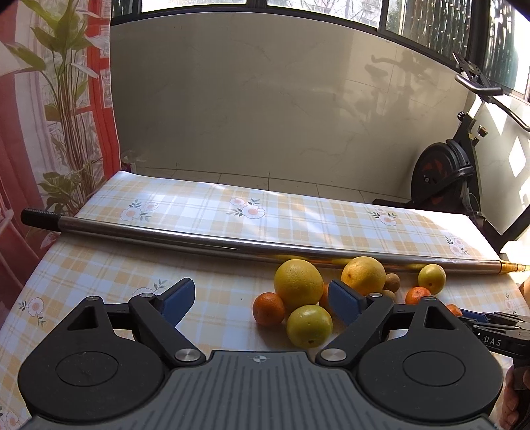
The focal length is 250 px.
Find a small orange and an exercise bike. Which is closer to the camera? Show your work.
Small orange: at (267, 308), depth ≈ 24.9 cm
Exercise bike: at (446, 179), depth ≈ 96.3 cm
Depths: 24.9 < 96.3
Closer to the camera: small orange
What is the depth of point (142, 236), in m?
0.32
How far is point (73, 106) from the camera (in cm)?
54.1
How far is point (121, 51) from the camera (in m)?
1.03
